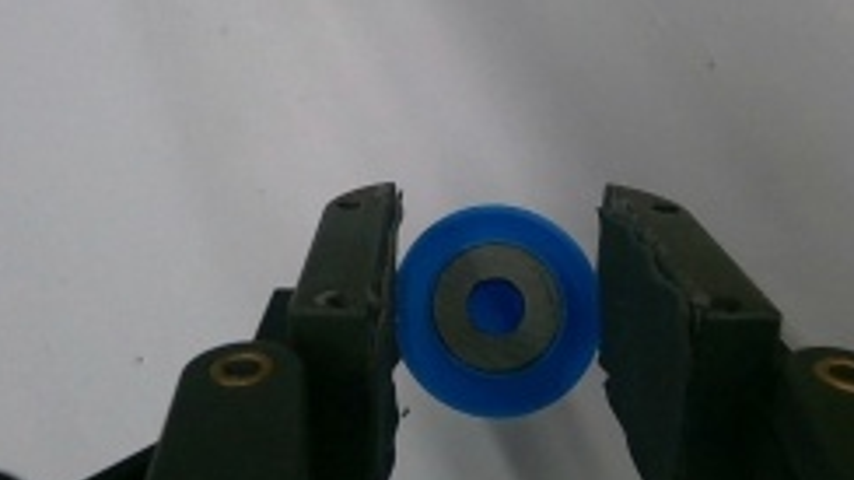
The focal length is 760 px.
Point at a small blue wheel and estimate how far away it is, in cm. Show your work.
Pixel: (498, 285)
Opposite edges: (497, 208), (497, 415)
Apparent size = 415 − 208 = 207 px
Physical size ≈ 2.4 cm
Distance = focal length × physical size / apparent size = 760 × 2.4 / 207 = 8.8 cm
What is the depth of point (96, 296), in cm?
14.9
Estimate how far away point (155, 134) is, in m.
0.16
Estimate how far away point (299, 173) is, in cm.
15.5
